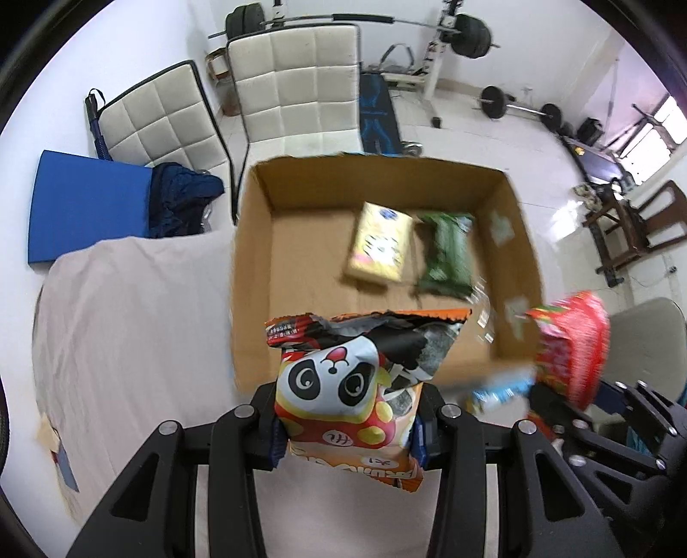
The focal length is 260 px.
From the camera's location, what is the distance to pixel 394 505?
27.0 cm

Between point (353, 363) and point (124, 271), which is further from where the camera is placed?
point (124, 271)

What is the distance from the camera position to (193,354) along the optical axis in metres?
0.315

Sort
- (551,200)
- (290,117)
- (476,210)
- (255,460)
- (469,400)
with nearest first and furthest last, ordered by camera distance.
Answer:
(255,460) → (469,400) → (476,210) → (290,117) → (551,200)

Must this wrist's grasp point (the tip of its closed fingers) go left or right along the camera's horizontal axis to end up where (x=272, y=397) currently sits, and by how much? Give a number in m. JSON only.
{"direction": "left", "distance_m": 0.027}

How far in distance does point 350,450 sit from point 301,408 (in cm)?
2.5

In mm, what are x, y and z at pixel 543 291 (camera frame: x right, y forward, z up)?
(222, 235, -2)

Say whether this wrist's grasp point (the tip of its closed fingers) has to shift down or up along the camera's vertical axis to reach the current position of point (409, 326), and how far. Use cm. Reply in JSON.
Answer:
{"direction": "up", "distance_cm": 2.3}

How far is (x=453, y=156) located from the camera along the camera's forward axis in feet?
4.398

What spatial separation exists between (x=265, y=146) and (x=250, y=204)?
2.241ft

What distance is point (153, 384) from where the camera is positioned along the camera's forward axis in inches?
11.69

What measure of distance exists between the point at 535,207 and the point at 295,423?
1783 mm

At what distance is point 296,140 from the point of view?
2.666 ft

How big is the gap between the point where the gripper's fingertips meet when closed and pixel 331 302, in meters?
0.209

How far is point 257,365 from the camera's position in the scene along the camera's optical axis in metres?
0.278

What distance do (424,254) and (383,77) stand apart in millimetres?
1632

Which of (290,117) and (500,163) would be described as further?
(500,163)

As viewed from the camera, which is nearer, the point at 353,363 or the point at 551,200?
the point at 353,363

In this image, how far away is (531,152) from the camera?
142.3 cm

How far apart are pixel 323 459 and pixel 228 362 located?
0.275m

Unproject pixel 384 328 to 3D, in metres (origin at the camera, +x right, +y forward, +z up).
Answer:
(0.012, 0.081, -0.012)

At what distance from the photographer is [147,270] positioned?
0.342 metres

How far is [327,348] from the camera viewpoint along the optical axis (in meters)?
0.083

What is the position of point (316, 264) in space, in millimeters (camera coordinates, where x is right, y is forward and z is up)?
(-39, 350, 33)

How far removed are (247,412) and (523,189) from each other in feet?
5.984

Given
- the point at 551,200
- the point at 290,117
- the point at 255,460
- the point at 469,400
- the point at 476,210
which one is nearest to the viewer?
the point at 255,460

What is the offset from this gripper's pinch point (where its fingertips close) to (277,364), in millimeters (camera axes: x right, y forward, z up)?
(-86, 187, -60)
